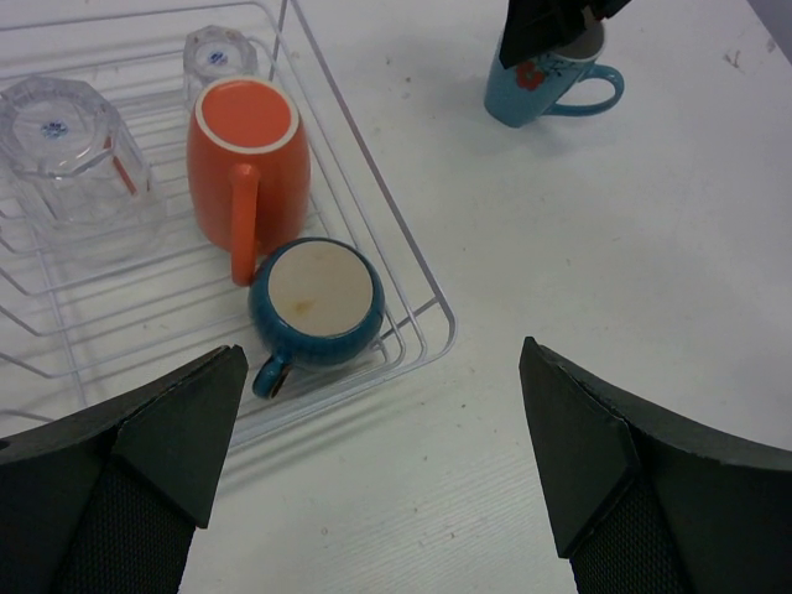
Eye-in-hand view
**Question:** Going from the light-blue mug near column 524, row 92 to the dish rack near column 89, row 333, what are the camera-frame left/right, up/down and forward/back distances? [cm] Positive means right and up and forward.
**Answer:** [-32.3, -20.6, -9.0]

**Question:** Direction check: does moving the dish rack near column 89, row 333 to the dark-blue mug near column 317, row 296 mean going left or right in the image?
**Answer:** right

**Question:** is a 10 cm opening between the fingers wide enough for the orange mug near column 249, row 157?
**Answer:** Yes.

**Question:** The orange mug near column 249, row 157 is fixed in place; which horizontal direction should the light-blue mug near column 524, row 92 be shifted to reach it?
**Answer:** left

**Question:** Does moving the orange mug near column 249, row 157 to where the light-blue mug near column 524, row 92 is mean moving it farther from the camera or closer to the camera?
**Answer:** farther

